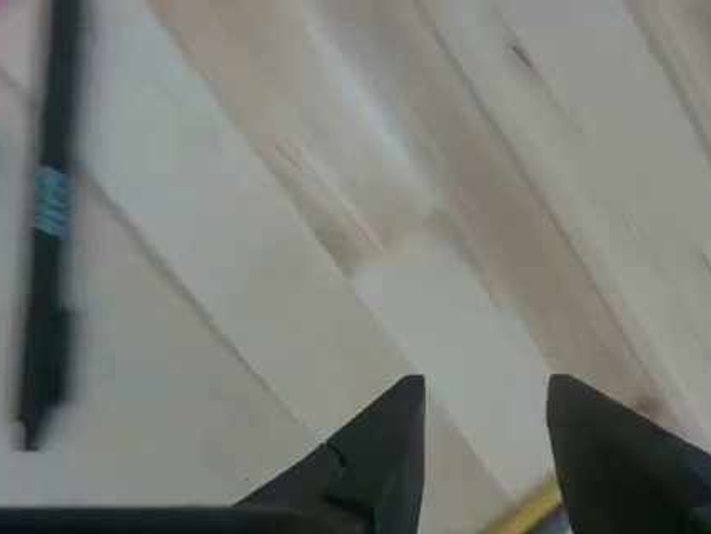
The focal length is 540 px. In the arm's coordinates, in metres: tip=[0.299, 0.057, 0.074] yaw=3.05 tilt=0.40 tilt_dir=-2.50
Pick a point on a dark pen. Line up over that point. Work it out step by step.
Dark pen: at (49, 219)
Spot straight below the gripper: (392, 332)
Error right in the picture ~ -0.102 m
Error up in the picture ~ 0.038 m
Picture right, in the arm's axes = (cos(yaw), sin(yaw)) = (cos(3.05), sin(3.05)) = (-0.996, 0.091)
Picture up, in the arm's axes = (-sin(yaw), cos(yaw)) = (-0.091, -0.996)
Move = error right * picture right + error up * picture up = -0.102 * (-0.996, 0.091) + 0.038 * (-0.091, -0.996) = (0.098, -0.047) m
New position = tip + move = (0.299, 0.057) + (0.098, -0.047) = (0.397, 0.010) m
Distance to move = sqrt(0.098**2 + (-0.047)**2) = 0.109 m
Already lined up (within 0.02 m)? 0.109 >= 0.02, so no
